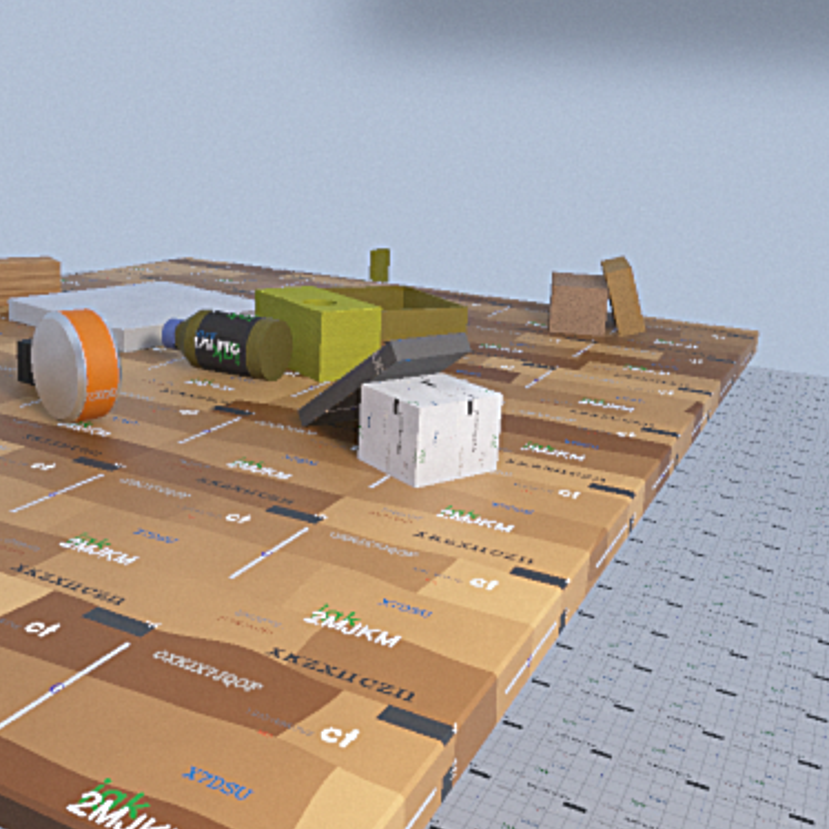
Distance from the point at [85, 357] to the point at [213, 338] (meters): 0.189
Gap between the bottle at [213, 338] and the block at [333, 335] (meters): 0.009
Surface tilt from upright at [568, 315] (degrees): 0
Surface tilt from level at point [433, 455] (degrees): 90
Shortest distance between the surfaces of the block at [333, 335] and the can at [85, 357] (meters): 0.212
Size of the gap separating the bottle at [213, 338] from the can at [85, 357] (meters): 0.131
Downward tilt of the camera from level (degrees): 16
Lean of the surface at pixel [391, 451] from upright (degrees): 0
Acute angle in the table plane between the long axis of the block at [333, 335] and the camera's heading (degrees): 38
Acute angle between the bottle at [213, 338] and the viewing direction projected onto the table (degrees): 67
